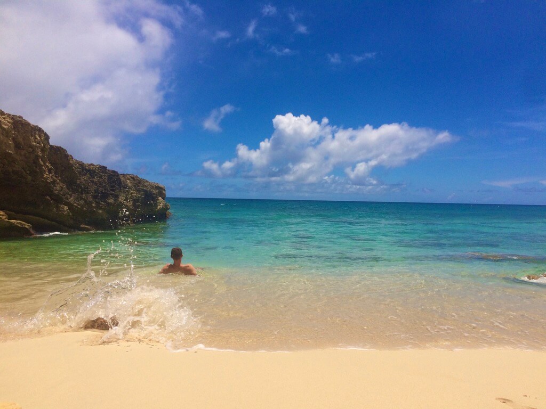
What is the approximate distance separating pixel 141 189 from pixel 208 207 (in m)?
41.0

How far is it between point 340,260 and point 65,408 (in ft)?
32.2

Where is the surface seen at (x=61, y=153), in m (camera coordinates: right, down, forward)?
(-13.44, -3.23, 19.48)

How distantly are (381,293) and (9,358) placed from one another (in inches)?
268

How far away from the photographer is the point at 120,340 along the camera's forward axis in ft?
14.6

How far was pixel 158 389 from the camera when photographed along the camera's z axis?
3051 mm

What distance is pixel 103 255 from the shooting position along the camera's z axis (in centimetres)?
1177

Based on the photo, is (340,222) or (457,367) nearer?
(457,367)

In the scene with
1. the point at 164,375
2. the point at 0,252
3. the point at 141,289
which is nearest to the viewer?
the point at 164,375

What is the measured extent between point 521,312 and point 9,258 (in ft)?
48.6

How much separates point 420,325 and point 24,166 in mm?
19722

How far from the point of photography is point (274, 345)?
4.55 m

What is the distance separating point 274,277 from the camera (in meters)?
8.70

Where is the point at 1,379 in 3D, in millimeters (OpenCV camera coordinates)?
(-2774, 1794, 3137)

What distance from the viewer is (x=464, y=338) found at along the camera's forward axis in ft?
16.2

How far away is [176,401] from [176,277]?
5816 mm

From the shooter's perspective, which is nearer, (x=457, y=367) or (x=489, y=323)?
(x=457, y=367)

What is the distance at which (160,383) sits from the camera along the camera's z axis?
10.3ft

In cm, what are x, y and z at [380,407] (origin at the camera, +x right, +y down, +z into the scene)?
(101, 189, 287)

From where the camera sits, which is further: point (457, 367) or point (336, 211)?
point (336, 211)

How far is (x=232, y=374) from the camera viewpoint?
11.3 ft

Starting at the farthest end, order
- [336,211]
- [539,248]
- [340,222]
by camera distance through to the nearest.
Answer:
[336,211], [340,222], [539,248]

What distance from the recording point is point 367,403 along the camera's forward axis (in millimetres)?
2914
